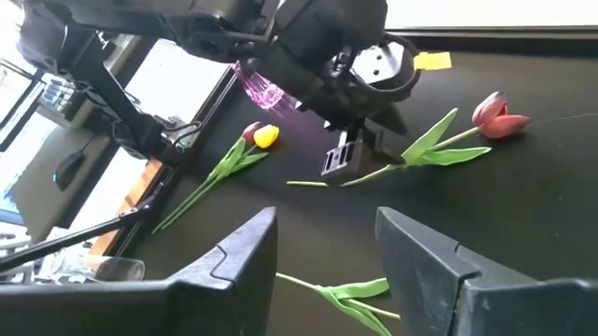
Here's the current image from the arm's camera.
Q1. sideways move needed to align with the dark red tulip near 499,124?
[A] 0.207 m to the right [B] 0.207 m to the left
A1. [A] 0.207 m to the right

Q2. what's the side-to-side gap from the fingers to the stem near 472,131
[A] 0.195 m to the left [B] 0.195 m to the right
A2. [B] 0.195 m to the right

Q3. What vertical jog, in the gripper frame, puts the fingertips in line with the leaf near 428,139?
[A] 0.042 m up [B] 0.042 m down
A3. [B] 0.042 m down

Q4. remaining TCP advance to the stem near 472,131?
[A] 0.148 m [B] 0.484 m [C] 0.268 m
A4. [C] 0.268 m

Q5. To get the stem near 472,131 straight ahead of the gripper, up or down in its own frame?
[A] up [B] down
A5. [B] down

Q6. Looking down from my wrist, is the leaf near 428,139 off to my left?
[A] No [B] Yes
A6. [A] No

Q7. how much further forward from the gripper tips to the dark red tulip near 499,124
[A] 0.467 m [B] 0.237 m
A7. [B] 0.237 m

